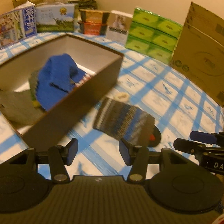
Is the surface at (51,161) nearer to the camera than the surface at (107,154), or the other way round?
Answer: Between the surface at (107,154) and the surface at (51,161), the lens is nearest to the surface at (51,161).
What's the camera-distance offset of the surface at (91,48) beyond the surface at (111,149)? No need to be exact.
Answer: The extra depth of the surface at (91,48) over the surface at (111,149) is 10 centimeters.
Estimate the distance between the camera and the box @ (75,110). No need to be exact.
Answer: The distance from the camera to the box @ (75,110) is 26 centimeters.
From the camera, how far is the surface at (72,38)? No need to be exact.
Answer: From where the picture was taken, the surface at (72,38) is about 40 centimeters away.
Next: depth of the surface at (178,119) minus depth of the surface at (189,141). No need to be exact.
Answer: The distance from the camera to the surface at (178,119) exceeds that to the surface at (189,141) by 24 centimeters.
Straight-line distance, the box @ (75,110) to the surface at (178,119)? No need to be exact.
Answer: The estimated distance from the surface at (178,119) to the box @ (75,110) is 34 centimeters.
